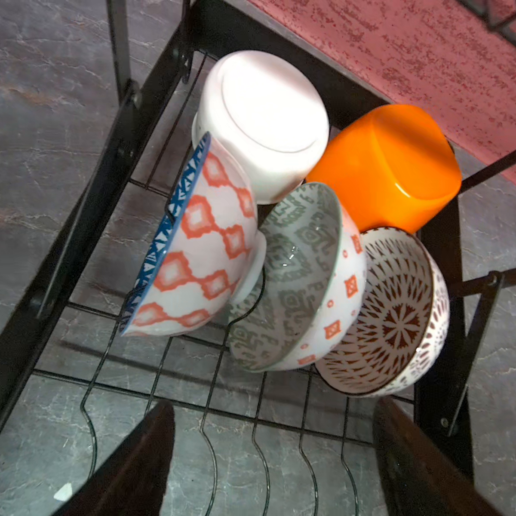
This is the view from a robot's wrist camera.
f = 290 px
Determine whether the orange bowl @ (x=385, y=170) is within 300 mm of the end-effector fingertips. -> yes
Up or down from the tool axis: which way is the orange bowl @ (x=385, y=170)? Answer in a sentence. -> To aim directly at the orange bowl @ (x=385, y=170), the end effector must shift, in its own frame, up.
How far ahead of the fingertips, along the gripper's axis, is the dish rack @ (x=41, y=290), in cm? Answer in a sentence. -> The gripper's remaining advance to be level with the dish rack @ (x=41, y=290) is 5.6 cm.
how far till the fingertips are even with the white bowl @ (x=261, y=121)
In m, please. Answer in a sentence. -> Looking down the gripper's axis, the fingertips are behind the white bowl @ (x=261, y=121) by 0.163 m.
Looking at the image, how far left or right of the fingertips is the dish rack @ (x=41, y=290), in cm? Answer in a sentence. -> Measured sideways from the fingers, the position of the dish rack @ (x=41, y=290) is 10.8 cm left.
